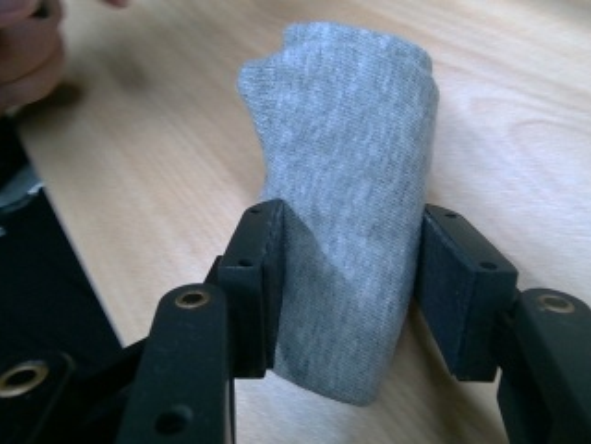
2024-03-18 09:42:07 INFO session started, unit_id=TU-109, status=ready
Question: The spot at pixel (301, 78) is how far from the camera?
Answer: 87 mm

Question: closer one? the spot at pixel (355, 269) / the spot at pixel (582, 171)
Answer: The spot at pixel (355, 269)

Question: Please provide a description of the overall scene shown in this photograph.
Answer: A black two-jawed gripper is holding a folded grey knitted item, which appears to be a rolled sock, over a light wooden surface. Part of a person's hand is visible in the upper left corner. A dark area can be seen beyond the edge of the surface on the left.

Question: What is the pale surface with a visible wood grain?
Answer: A wooden tabletop

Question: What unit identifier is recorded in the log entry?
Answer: TU-109

